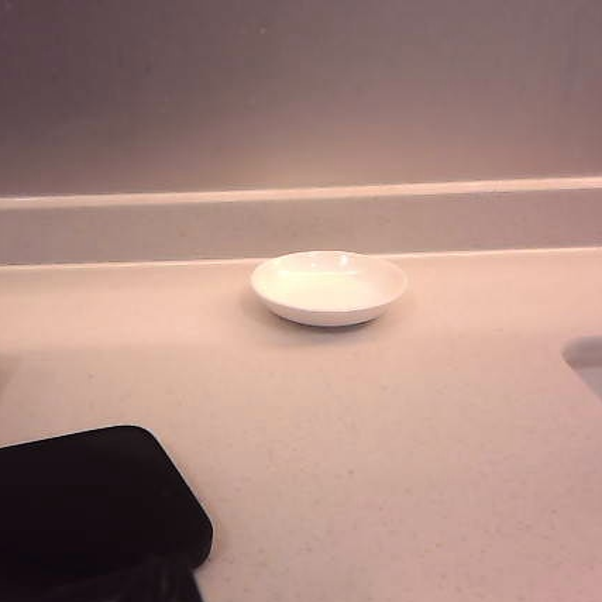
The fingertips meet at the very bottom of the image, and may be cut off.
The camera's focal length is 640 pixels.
Projected onto the approach axis, the distance from the fingertips to the small white dish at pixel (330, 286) comes to 0.34 m.
The lateral correction needed for the small white dish is to the right.
